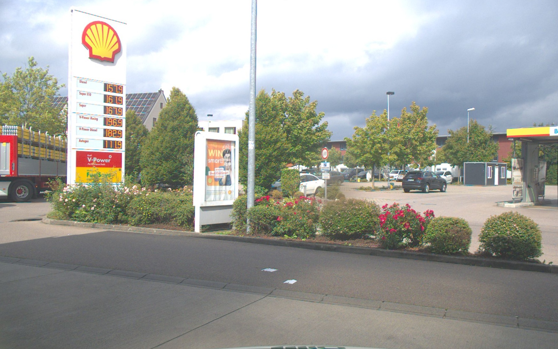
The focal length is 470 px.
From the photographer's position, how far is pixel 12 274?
25.0ft

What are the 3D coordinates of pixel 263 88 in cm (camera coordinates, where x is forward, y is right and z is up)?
(2737, -119, 460)

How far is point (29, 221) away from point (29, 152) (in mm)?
9738

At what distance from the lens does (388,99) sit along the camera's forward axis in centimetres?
4181

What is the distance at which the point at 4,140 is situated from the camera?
22497 millimetres

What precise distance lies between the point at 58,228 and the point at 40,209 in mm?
8306

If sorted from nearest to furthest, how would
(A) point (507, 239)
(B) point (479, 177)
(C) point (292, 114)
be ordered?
(A) point (507, 239)
(C) point (292, 114)
(B) point (479, 177)

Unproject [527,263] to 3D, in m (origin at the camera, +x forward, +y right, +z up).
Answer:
(7.92, 4.12, -1.48)

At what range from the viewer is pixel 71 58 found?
1676cm

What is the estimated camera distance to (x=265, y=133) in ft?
86.4

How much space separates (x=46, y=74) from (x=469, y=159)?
53.1 meters

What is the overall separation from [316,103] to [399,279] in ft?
82.7

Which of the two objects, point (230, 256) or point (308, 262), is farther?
point (230, 256)

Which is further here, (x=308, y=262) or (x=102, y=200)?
(x=102, y=200)

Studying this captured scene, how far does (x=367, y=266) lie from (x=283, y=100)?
23882 millimetres

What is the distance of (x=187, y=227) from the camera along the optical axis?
13.5 metres

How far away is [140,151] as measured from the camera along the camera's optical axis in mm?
37407

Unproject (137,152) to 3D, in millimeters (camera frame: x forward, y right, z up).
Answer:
(37452, -11676, 1476)

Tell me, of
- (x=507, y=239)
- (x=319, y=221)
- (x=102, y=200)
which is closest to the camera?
(x=507, y=239)

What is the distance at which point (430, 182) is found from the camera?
3619 centimetres

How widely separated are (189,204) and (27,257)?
5312 mm

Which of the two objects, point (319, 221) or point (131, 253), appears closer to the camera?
point (131, 253)

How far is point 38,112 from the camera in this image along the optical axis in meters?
61.4
